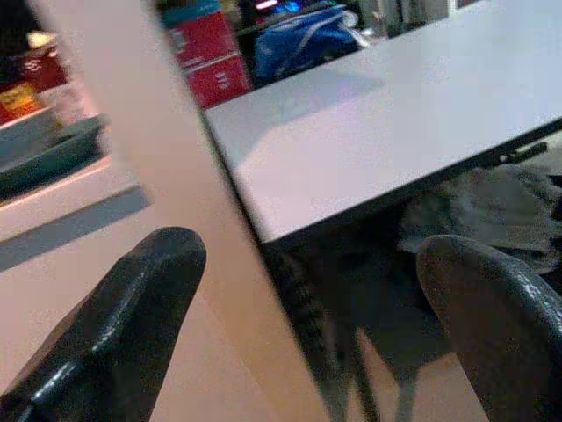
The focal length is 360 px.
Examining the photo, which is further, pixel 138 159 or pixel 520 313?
pixel 138 159

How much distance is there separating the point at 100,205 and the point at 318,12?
805 millimetres

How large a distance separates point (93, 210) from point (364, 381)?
0.735 m

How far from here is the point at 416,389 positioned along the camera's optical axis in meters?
0.814

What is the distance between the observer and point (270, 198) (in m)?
0.401

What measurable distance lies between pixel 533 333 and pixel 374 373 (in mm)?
906

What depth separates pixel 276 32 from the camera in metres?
0.958

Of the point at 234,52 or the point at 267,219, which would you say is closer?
the point at 267,219

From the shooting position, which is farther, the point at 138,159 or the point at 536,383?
the point at 138,159

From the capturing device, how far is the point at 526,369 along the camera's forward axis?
0.214 feet

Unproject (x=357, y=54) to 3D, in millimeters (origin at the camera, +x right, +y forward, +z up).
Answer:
(178, 863, 378)

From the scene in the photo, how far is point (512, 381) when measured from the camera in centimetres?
6.9

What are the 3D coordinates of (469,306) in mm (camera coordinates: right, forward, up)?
(43, 82, -22)

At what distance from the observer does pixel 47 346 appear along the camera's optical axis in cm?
5.9

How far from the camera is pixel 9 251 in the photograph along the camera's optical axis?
394 mm

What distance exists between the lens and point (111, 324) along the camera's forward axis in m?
0.062

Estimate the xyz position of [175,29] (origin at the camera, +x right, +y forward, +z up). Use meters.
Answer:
(-0.260, 0.850, 0.431)

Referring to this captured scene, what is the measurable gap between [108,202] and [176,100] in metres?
0.136

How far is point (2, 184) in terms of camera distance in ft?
1.283

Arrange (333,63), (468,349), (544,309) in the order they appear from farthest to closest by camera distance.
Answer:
(333,63) > (468,349) > (544,309)

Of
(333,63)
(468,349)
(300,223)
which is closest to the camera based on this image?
(468,349)

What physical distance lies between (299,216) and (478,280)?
27.8 centimetres

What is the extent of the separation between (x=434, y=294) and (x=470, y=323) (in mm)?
17
